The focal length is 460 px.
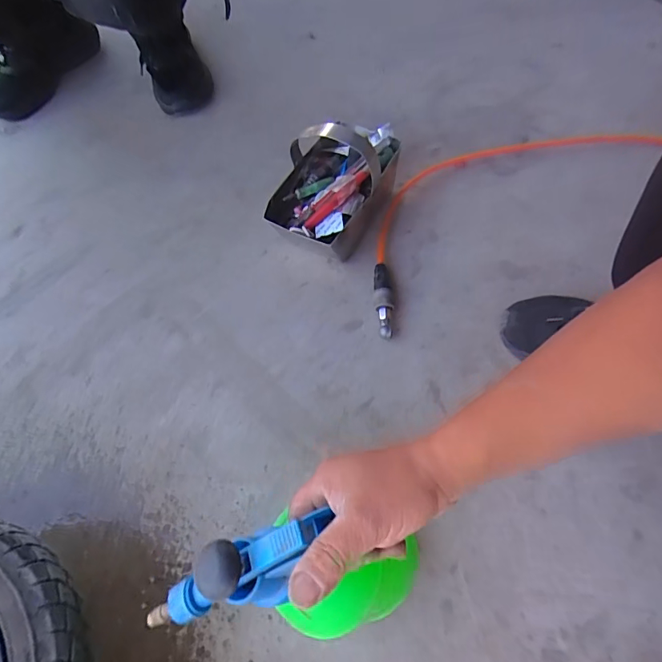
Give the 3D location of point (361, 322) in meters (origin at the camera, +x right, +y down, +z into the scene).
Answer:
(0.043, -0.013, 0.641)

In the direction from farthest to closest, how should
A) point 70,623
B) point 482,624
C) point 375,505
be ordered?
point 482,624
point 70,623
point 375,505

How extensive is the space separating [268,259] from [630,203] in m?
0.560

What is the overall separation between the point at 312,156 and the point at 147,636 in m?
0.640

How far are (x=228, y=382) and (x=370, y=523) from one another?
1.229 ft

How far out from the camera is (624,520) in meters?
0.526

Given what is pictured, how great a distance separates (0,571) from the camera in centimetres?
41.3

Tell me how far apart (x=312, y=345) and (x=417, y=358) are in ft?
0.477

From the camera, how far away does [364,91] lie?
0.946m

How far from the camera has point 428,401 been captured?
0.593 m

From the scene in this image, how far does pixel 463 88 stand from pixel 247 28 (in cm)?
43.7

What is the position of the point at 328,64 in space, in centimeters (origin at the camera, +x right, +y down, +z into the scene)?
(-0.3, -53.6, 89.1)

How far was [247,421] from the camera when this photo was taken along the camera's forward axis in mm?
596

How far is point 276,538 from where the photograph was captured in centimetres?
29.3

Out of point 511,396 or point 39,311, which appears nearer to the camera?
point 511,396

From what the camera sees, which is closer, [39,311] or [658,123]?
[39,311]

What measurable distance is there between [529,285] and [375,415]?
0.295 m

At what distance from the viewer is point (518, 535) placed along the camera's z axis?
0.528 meters

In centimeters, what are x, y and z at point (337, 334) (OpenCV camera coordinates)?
(0.9, 0.4, 64.0)

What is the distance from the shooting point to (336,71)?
2.989 ft

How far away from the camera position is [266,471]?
0.566 metres

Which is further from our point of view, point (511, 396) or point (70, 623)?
point (70, 623)

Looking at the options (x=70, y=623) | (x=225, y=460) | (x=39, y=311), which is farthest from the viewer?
(x=39, y=311)
